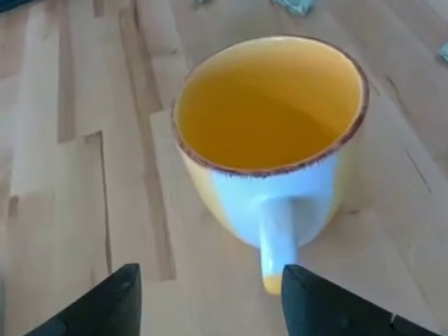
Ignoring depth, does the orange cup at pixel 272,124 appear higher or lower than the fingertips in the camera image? higher
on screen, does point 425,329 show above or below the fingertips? below
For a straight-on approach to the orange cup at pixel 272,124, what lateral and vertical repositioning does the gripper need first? right: 4.2 centimetres, then up: 2.7 centimetres
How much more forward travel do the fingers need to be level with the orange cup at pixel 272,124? 12.5 centimetres
